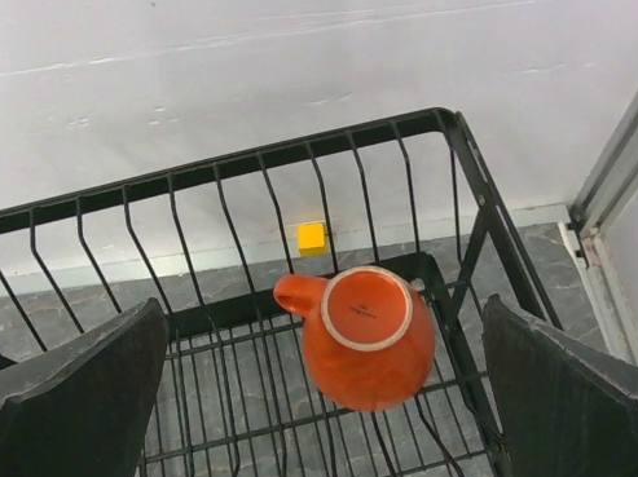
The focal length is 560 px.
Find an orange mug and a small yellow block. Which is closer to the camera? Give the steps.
Orange mug: pixel (366, 334), depth ≈ 23.2 cm
Small yellow block: pixel (309, 230), depth ≈ 53.4 cm
Depths: 23.2 < 53.4
Closer: orange mug
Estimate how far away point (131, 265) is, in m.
0.54
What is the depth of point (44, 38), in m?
0.33
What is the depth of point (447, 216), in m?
0.54
